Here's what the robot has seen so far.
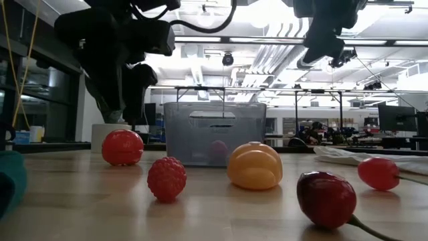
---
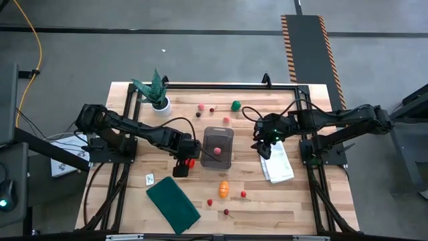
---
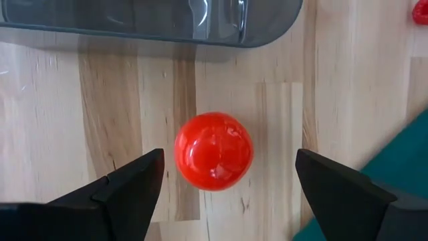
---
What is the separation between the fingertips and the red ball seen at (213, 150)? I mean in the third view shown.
1.3 in
